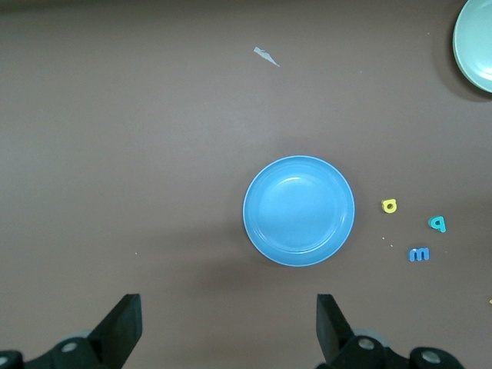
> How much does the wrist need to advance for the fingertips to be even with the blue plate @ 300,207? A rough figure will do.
approx. 15 inches
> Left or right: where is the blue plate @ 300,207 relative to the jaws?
right
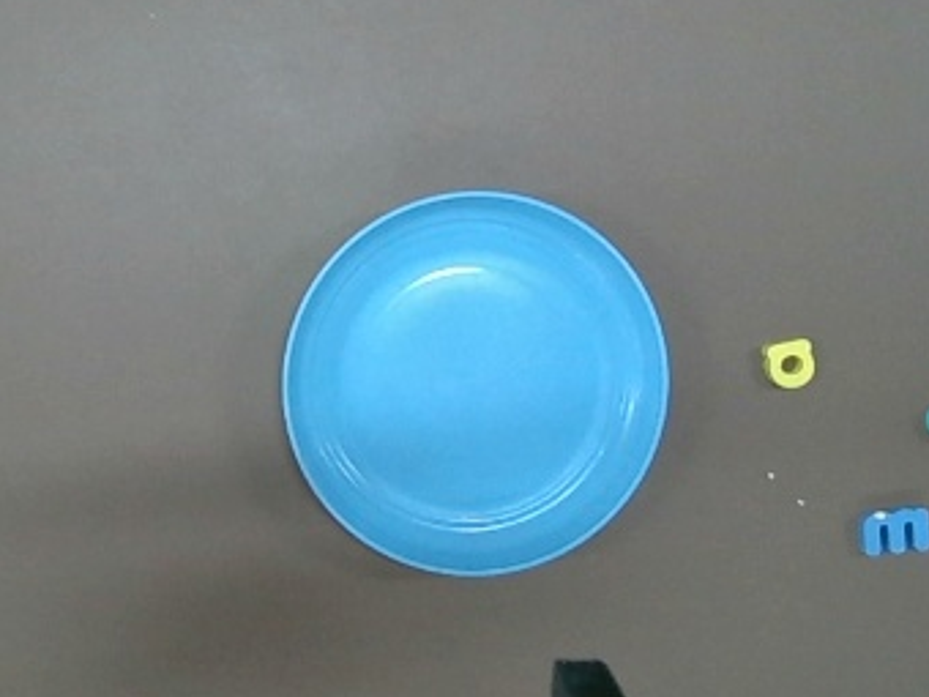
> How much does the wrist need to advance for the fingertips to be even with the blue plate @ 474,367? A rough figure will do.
approx. 16 inches
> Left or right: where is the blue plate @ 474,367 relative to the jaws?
right
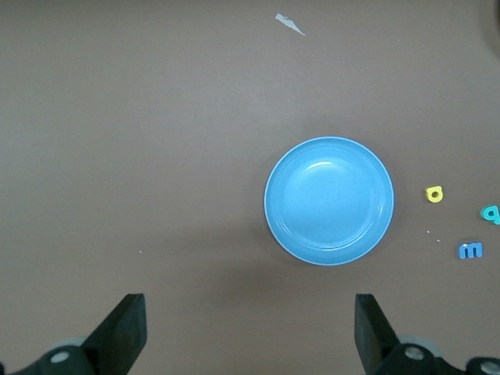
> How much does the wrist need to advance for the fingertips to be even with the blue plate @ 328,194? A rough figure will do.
approx. 16 inches
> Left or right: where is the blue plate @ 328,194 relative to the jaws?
right
